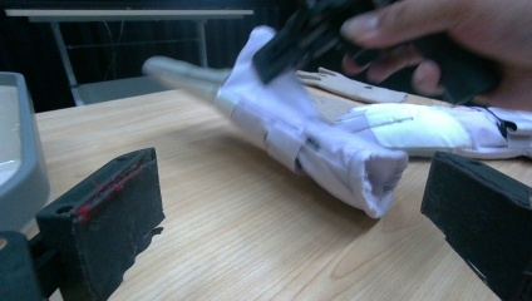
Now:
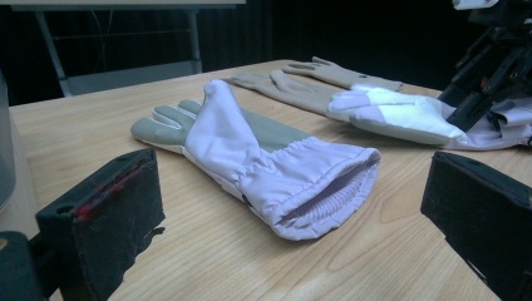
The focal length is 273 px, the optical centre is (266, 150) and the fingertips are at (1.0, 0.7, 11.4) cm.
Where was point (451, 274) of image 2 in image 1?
[451, 282]
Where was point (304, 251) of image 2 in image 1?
[310, 257]
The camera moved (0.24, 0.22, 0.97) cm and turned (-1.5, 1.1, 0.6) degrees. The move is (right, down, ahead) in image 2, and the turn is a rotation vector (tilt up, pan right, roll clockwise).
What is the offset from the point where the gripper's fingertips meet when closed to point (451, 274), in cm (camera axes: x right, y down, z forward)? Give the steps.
Match in image 1: (451, 282)
Lens distortion: small
With the camera's turn undone = (451, 282) rotated by (1.5, -1.1, -0.6) degrees = (443, 270)
Shift in x = 443 − 451 = -8 px, too small to triangulate
Depth ≈ 15.1 cm
Right of the camera = (x − centre x) × depth ÷ focal length = (451 − 266) × 15.1 ÷ 273 = 10.2 cm
Down from the camera = (y − centre y) × depth ÷ focal length = (274 − 150) × 15.1 ÷ 273 = 6.9 cm
Offset = (right, down, depth) − fingertips = (10.2, 6.9, 15.1) − (1.0, 0.7, 11.4) = (9.2, 6.2, 3.7) cm
Between the fingers? no
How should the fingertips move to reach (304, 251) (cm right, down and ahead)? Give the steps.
Match in image 1: (310, 257)
Lens distortion: small
With the camera's turn undone = (310, 257) rotated by (1.5, -1.1, -0.6) degrees = (305, 248)
Shift in y = 248 − 251 = -3 px, too small to triangulate
Depth ≈ 16.6 cm
Right of the camera = (x − centre x) × depth ÷ focal length = (304 − 266) × 16.6 ÷ 273 = 2.3 cm
Down from the camera = (y − centre y) × depth ÷ focal length = (251 − 150) × 16.6 ÷ 273 = 6.1 cm
Offset = (right, down, depth) − fingertips = (2.3, 6.1, 16.6) − (1.0, 0.7, 11.4) = (1.3, 5.4, 5.2) cm
Between the fingers? no
